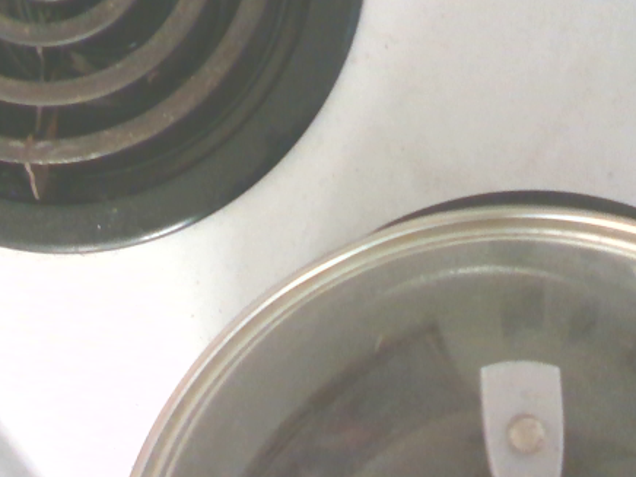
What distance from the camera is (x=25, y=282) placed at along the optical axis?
0.28 metres

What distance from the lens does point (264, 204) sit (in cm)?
27.2

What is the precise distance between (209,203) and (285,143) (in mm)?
30

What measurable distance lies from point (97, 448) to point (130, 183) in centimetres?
8.2

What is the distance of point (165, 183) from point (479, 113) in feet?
0.32

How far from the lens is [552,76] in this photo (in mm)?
267

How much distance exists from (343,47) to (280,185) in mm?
46

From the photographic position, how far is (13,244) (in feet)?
0.90

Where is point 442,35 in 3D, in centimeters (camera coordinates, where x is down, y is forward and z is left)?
(-6.2, 26.9, -3.8)

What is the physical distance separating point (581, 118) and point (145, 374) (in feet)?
0.51

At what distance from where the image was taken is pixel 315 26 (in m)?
0.27

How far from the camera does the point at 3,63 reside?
0.27m

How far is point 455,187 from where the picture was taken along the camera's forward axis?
0.880 ft

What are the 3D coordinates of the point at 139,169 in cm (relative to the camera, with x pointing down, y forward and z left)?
(-2.1, 27.1, 5.5)

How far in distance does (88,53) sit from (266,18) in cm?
5.5

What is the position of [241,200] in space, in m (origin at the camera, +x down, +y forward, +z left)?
(-0.012, 0.272, 0.024)

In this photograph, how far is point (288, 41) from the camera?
0.27m

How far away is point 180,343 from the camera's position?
0.899 ft
